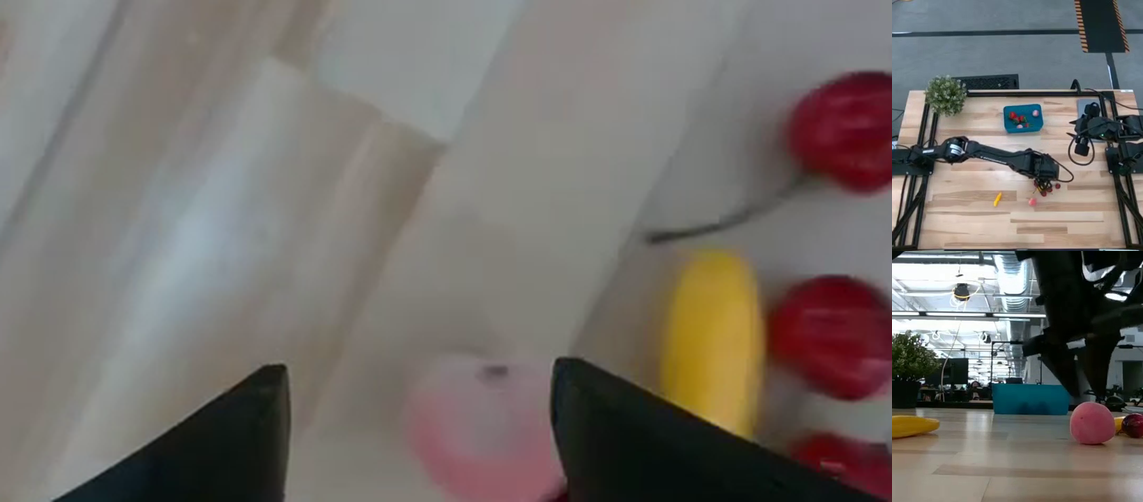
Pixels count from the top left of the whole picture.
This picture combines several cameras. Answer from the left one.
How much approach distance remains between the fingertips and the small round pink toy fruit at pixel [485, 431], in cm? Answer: 0.7cm
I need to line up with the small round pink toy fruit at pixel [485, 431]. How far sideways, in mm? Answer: right by 13mm
